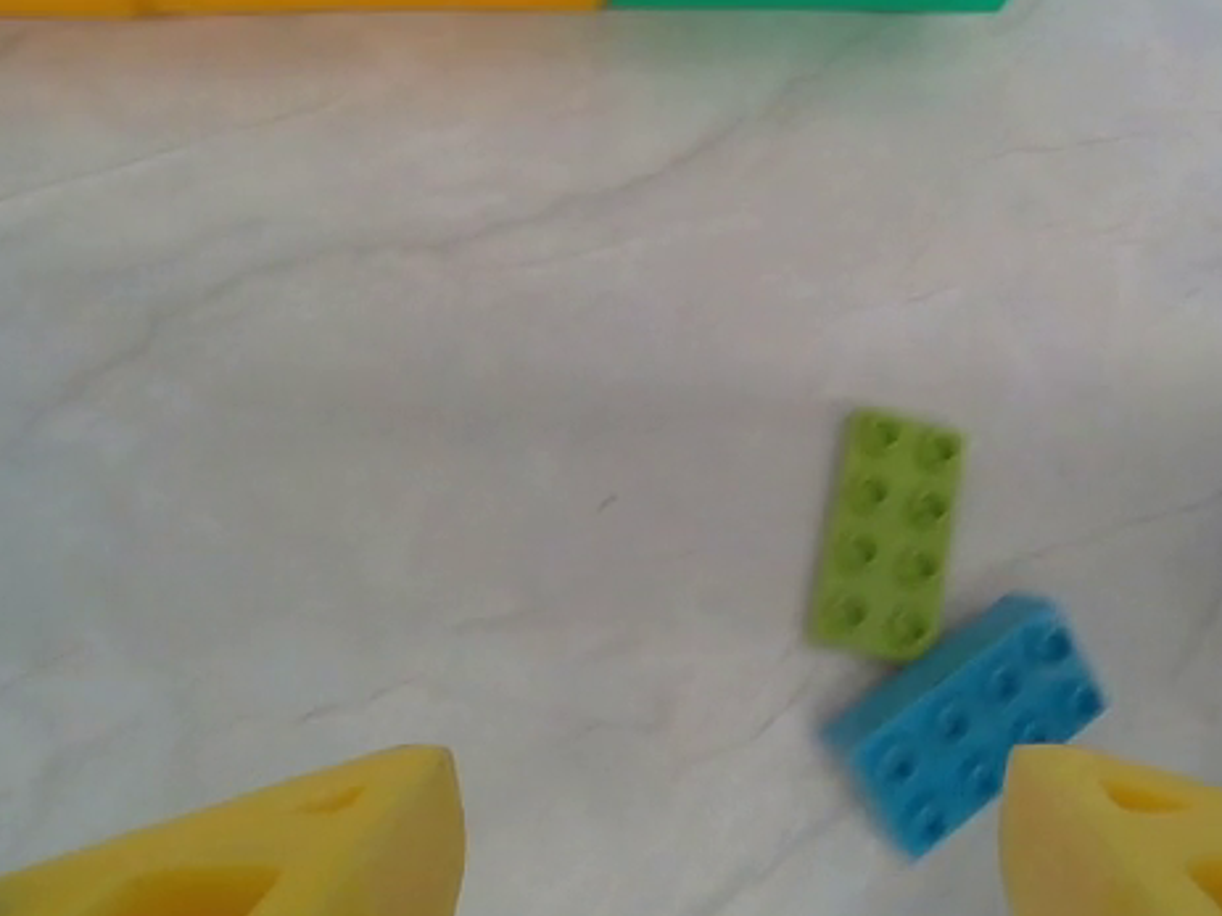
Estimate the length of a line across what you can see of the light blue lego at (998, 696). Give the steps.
Physical span ≈ 6.4 cm
Opposite edges: (859, 799), (1074, 641)
Apparent span = √((1074 − 859)² + (799 − 641)²) = 267 px
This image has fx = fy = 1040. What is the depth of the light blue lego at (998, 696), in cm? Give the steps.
Depth = focal length × physical span / apparent span = 1040 × 6.4 / 267 = 24.9 cm
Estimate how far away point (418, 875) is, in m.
0.081
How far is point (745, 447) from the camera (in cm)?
28.1
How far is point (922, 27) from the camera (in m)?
0.337
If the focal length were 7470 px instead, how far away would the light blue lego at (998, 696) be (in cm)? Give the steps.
Depth = focal length × physical span / apparent span = 7470 × 6.4 / 267 = 179.1 cm
